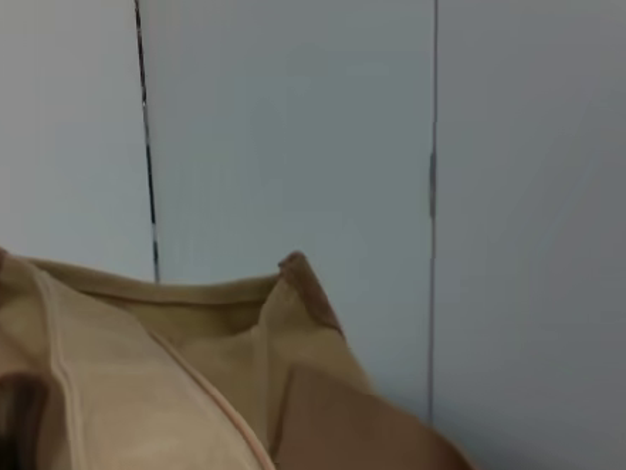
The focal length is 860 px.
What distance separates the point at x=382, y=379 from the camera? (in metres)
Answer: About 0.701 m.
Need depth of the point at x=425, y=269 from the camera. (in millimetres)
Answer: The depth is 647 mm.
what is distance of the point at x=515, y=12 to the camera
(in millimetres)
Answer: It's 552 mm away.
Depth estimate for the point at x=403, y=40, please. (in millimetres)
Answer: Estimated at 627 mm.
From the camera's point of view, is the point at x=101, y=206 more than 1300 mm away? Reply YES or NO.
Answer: NO
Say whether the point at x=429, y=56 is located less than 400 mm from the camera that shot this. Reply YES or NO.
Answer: NO
